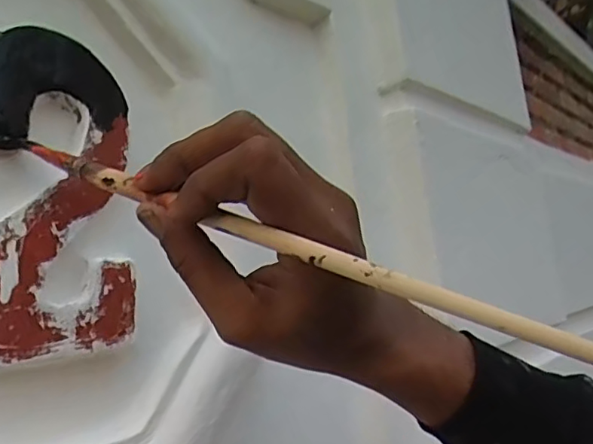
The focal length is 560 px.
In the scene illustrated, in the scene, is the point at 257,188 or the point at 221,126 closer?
the point at 257,188

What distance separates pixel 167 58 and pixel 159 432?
25.8 centimetres

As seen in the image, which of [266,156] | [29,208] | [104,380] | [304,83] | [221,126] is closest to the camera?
[266,156]

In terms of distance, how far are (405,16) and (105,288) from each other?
0.85 m

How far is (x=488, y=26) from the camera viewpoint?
0.89m

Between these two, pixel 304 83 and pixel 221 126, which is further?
pixel 304 83

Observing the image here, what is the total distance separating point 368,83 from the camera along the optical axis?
1.980ft

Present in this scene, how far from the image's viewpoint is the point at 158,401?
0.36 metres

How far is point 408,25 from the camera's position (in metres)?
1.02

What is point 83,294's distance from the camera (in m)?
0.34

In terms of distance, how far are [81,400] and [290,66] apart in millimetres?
345

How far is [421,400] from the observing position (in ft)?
0.94

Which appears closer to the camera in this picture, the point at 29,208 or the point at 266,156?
the point at 266,156

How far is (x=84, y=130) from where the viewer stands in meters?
0.35

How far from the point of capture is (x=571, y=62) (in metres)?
1.41

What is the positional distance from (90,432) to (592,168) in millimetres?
1395

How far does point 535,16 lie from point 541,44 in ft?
0.21

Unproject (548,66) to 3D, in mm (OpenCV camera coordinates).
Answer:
(573, -354, 1283)

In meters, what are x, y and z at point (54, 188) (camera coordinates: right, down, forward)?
(-0.142, -0.020, 0.329)

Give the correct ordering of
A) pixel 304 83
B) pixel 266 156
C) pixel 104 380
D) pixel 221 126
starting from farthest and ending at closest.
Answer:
pixel 304 83 > pixel 104 380 > pixel 221 126 > pixel 266 156

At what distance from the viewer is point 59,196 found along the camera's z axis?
1.085 feet

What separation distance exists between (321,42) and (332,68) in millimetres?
29

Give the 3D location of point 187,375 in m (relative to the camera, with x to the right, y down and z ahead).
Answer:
(-0.073, 0.104, 0.377)
